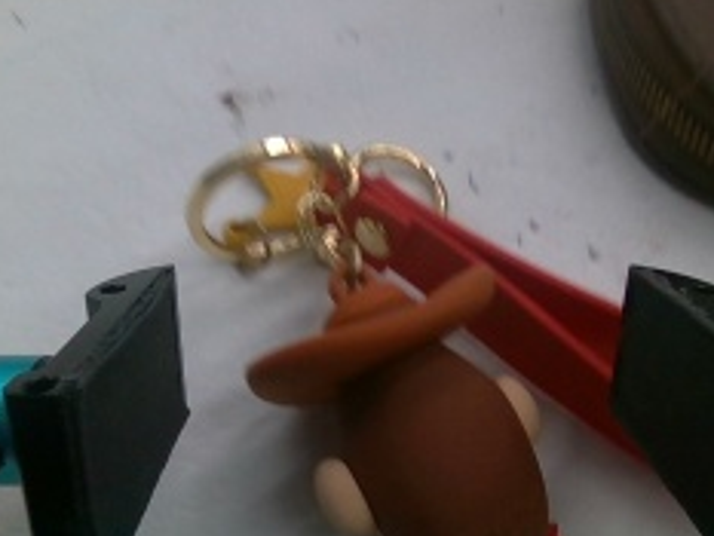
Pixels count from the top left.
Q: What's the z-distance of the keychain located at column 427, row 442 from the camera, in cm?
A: Its depth is about 8.9 cm.
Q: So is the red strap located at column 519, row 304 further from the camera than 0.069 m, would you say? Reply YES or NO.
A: YES
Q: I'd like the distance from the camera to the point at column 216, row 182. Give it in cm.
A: 13.9 cm, roughly.
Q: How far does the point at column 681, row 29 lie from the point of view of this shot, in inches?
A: The point at column 681, row 29 sits about 6.1 in away.
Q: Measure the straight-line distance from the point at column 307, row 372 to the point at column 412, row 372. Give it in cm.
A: I'd say 1.5 cm.
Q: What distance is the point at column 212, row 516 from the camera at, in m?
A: About 0.103 m.
